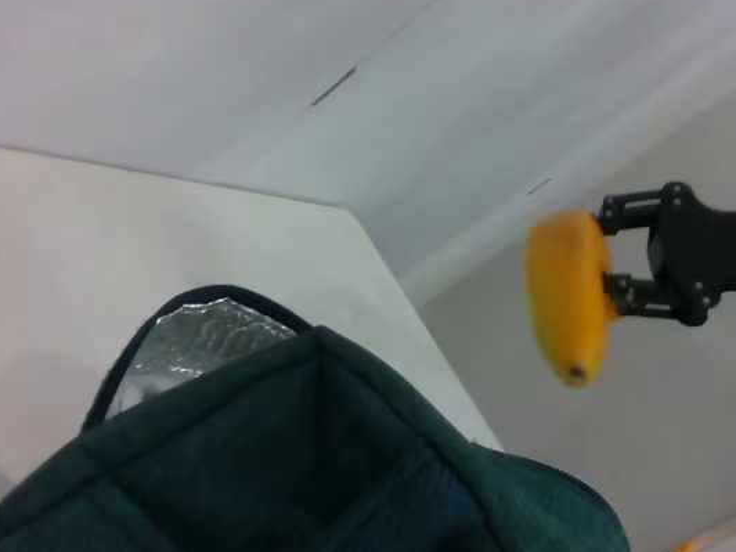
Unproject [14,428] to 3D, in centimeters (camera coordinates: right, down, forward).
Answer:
(-15.8, 6.8, 38.0)

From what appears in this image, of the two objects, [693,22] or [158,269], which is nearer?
[158,269]

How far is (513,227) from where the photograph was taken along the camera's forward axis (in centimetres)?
142.1

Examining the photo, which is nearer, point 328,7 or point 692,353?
point 328,7

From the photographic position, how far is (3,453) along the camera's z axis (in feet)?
1.204

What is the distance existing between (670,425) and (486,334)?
351mm

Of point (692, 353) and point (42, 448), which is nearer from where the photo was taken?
point (42, 448)

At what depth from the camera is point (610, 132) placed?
1.194m

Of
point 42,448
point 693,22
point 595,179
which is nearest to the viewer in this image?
point 42,448

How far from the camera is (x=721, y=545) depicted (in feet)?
5.064

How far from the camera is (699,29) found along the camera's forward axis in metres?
0.970

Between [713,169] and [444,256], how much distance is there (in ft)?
1.534

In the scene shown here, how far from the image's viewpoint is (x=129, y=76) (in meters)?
0.489

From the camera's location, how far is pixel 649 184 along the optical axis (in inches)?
56.15

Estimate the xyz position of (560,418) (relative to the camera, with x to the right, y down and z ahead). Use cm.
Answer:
(34.6, 25.6, 150.9)

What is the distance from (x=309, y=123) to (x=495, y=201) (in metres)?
0.579

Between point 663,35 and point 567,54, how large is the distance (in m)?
0.168

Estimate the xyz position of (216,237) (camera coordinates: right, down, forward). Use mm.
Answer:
(-115, -29, 641)

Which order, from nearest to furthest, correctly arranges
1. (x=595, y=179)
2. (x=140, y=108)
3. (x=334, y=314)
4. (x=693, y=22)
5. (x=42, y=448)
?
(x=42, y=448) → (x=140, y=108) → (x=334, y=314) → (x=693, y=22) → (x=595, y=179)

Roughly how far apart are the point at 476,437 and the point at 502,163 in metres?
0.370

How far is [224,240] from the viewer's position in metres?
0.649

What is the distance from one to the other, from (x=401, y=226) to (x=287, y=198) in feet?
1.013

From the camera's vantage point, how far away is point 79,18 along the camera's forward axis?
422 mm
